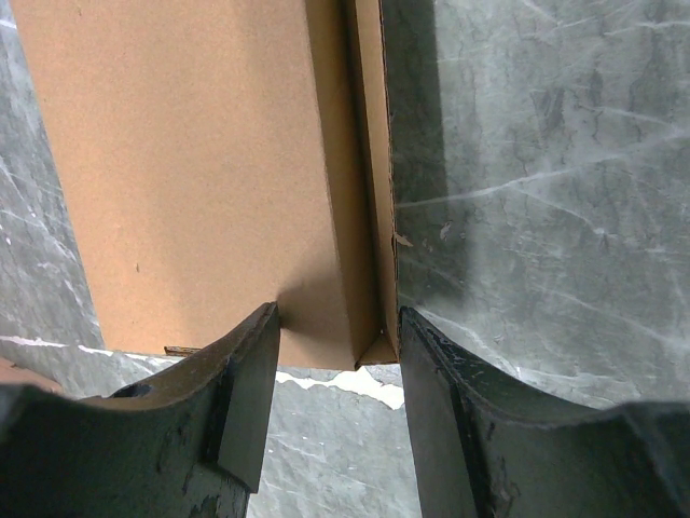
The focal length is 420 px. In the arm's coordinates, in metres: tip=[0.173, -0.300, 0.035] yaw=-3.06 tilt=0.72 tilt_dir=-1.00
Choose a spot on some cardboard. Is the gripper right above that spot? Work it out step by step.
Cardboard: at (199, 119)
Where the gripper would land: (347, 315)
Offset right in the image ≈ -0.050 m
Offset up in the image ≈ 0.067 m
Image right, in the arm's axes = (cos(yaw), sin(yaw)) = (cos(-3.06), sin(-3.06)) = (-0.997, -0.082)
Image up, in the arm's axes = (-sin(yaw), cos(yaw)) = (0.082, -0.997)
Move = offset right × image right + offset up × image up = -0.050 × (-0.997, -0.082) + 0.067 × (0.082, -0.997) = (0.055, -0.063) m
Target = tip + move = (0.173, -0.300) + (0.055, -0.063) = (0.228, -0.363) m
Length of the move = √(0.055² + (-0.063)²) = 0.084 m
Lined up (within 0.02 m)? 0.084 ≥ 0.02, so no
